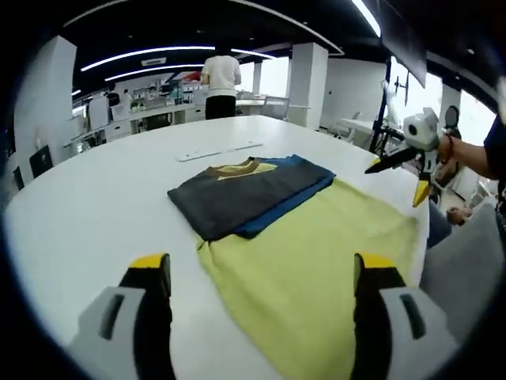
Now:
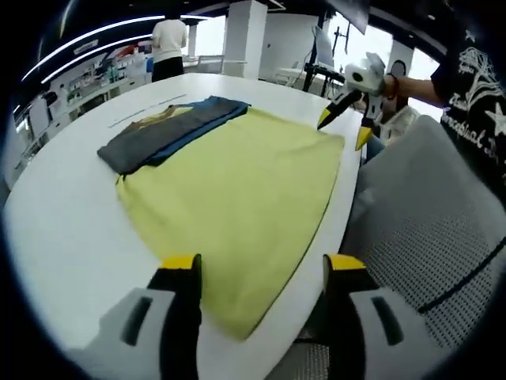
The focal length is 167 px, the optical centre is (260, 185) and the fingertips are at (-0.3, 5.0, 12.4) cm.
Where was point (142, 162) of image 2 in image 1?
[231, 231]
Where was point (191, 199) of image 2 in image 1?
[291, 288]
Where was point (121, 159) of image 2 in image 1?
[203, 217]
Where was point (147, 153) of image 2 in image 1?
[235, 221]
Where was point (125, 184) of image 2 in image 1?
[212, 254]
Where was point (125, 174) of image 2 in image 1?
[210, 240]
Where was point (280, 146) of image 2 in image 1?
[367, 231]
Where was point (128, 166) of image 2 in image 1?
[213, 231]
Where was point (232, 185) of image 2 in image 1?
[329, 276]
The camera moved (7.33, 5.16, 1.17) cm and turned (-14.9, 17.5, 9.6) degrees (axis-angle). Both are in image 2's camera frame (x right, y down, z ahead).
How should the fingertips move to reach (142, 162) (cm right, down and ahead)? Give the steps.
Same point in image 1: (231, 231)
Lens distortion: too large to triangulate
Depth ~ 20.0 cm
Right of the camera ~ -17.4 cm
Down from the camera ~ -3.4 cm
From the fingertips = (right, down, depth) - fingertips = (-17.4, -3.4, 20.0) - (-0.3, 5.0, 12.4) = (-17.1, -8.4, 7.6) cm
Is that point where the fingertips would close? no
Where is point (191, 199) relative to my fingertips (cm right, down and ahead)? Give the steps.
Same point in image 1: (291, 288)
Lens distortion: too large to triangulate
Depth ~ 17.6 cm
Right of the camera ~ -7.7 cm
Down from the camera ~ 1.5 cm
From the fingertips = (right, down, depth) - fingertips = (-7.7, 1.5, 17.6) - (-0.3, 5.0, 12.4) = (-7.4, -3.5, 5.2) cm
Is that point where the fingertips would close? no
